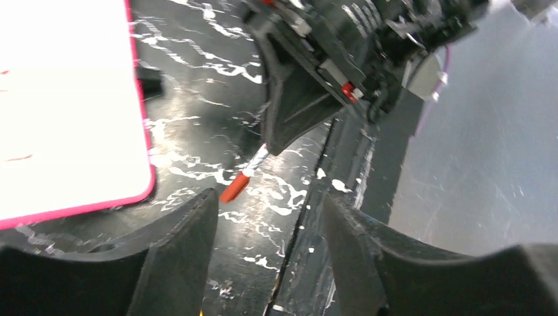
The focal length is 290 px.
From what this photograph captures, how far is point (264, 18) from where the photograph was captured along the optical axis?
0.569 feet

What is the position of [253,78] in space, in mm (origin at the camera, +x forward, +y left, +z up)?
(359, 26, 104)

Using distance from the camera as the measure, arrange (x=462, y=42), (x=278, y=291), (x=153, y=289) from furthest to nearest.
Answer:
1. (x=462, y=42)
2. (x=278, y=291)
3. (x=153, y=289)

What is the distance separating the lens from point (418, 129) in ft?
1.391

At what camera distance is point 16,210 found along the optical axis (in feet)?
0.586

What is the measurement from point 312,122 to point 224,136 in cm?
12.9

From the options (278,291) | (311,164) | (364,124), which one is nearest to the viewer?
(278,291)

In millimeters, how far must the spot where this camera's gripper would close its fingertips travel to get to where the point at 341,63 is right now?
106

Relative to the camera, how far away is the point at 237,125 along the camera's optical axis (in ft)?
1.133

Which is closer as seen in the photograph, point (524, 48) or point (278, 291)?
point (278, 291)

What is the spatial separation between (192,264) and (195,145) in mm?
241

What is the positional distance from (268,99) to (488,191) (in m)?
0.414

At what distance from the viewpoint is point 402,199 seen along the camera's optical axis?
0.396 meters

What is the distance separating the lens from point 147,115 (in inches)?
12.51

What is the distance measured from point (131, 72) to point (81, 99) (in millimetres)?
56

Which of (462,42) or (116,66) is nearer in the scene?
(116,66)

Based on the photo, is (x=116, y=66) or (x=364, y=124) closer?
(x=116, y=66)

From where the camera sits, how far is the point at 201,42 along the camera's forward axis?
347 millimetres

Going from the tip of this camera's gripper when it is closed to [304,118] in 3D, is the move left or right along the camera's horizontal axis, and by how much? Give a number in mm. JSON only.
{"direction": "right", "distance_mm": 29}

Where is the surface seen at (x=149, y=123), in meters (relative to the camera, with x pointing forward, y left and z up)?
(0.317, 0.140, 0.042)

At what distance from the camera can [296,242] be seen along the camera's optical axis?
34.6 centimetres

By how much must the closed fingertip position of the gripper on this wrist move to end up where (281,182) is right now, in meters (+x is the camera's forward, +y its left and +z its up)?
(0.201, -0.012, -0.009)

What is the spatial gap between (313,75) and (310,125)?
5.8cm

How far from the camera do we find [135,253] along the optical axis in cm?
6.7

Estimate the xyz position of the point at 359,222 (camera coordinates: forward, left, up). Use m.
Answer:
(0.098, -0.030, -0.021)

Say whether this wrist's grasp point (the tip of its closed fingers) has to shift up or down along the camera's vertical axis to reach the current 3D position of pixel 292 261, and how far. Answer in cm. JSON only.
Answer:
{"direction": "down", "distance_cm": 10.2}

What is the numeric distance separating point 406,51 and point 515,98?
0.272 m
